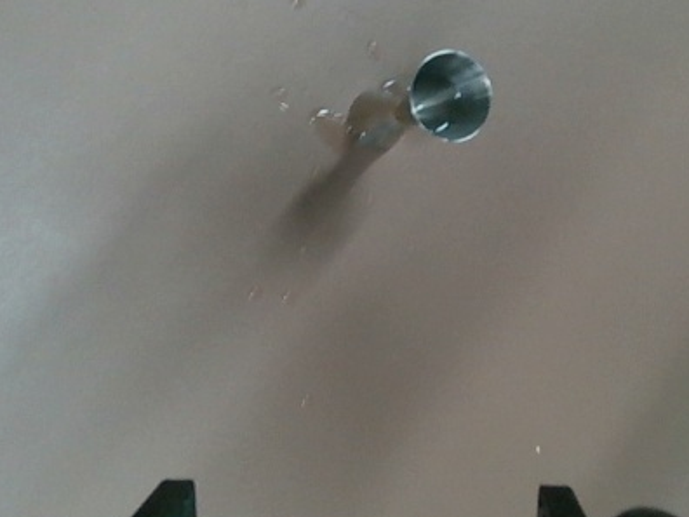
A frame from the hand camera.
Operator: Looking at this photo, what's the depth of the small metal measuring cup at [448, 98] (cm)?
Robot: 36.5 centimetres
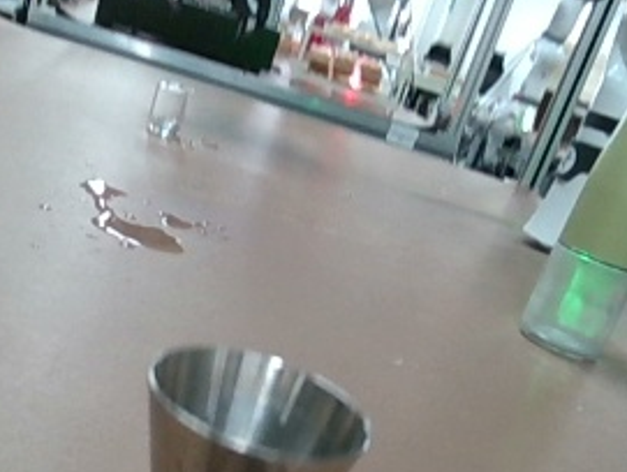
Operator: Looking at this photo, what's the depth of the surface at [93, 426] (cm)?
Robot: 38.4 centimetres
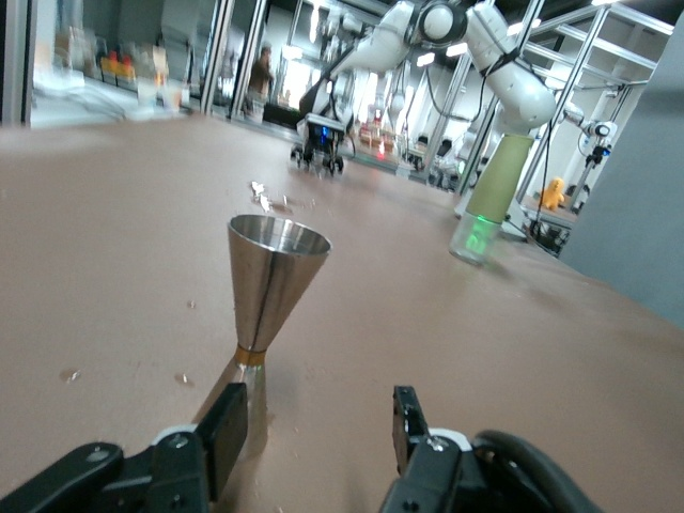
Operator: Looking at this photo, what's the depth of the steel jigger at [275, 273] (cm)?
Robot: 17.0 centimetres
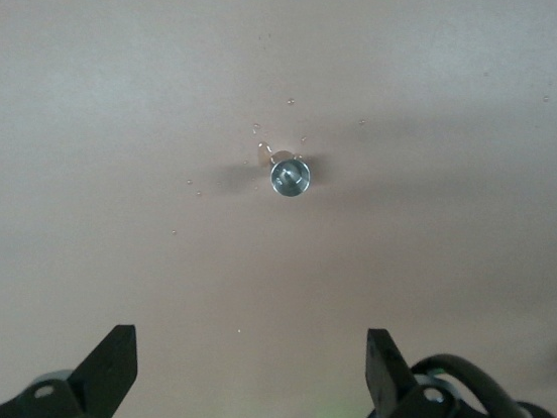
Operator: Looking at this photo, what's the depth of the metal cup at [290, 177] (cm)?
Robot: 48.2 centimetres
